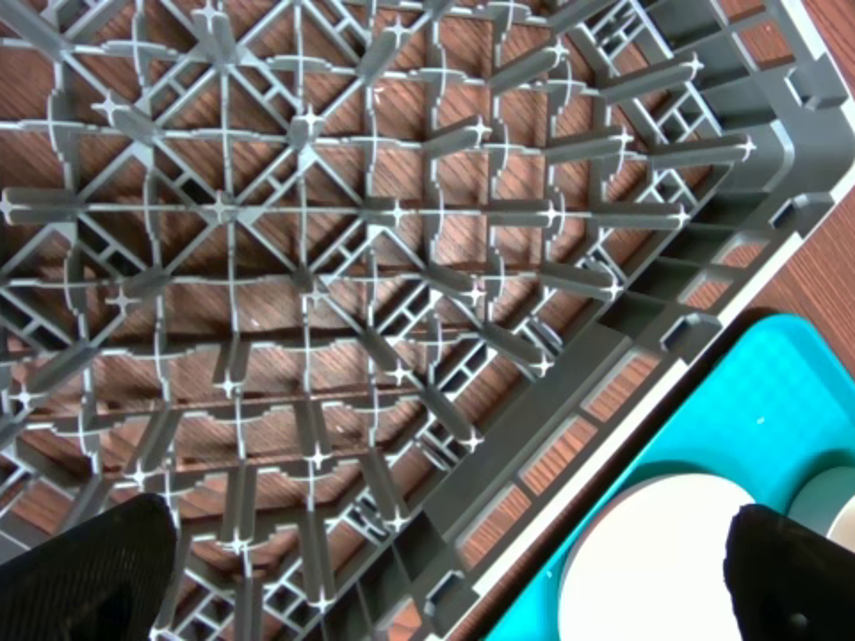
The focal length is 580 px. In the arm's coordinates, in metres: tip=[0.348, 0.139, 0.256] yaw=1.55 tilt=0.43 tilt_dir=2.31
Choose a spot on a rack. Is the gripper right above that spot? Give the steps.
Rack: pixel (326, 267)
Where the gripper would land: (312, 308)
Offset right in the image ~ 0.008 m
Offset up in the image ~ 0.024 m
Image right, in the arm's axes = (cos(yaw), sin(yaw)) = (cos(1.55), sin(1.55)) = (0.021, 1.000)
Image up, in the arm's axes = (-sin(yaw), cos(yaw)) = (-1.000, 0.021)
Move = offset right * image right + offset up * image up = 0.008 * (0.021, 1.000) + 0.024 * (-1.000, 0.021) = (-0.024, 0.009) m
Target = tip + move = (0.348, 0.139) + (-0.024, 0.009) = (0.324, 0.148) m
Distance to move = sqrt((-0.024)**2 + 0.009**2) = 0.026 m
Lined up (within 0.02 m)? 0.026 >= 0.02, so no
